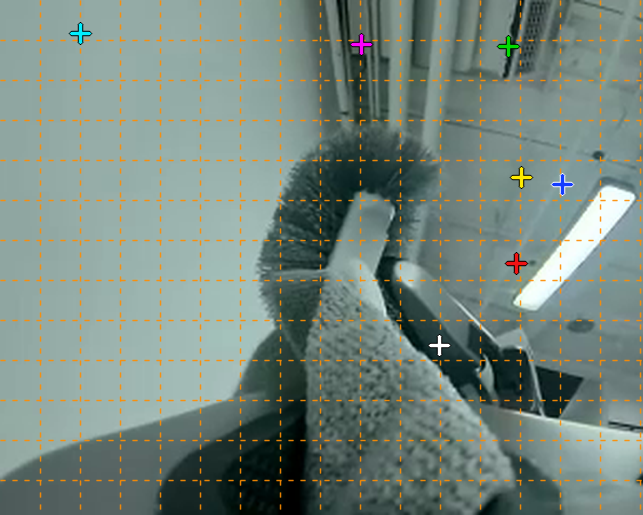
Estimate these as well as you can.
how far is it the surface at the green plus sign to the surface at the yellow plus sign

0.882 m

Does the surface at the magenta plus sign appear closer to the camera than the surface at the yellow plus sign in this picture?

yes

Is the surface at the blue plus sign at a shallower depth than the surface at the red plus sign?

yes

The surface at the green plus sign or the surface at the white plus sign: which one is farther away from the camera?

the surface at the green plus sign

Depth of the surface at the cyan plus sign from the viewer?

0.429 m

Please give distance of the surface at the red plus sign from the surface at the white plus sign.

2.443 m

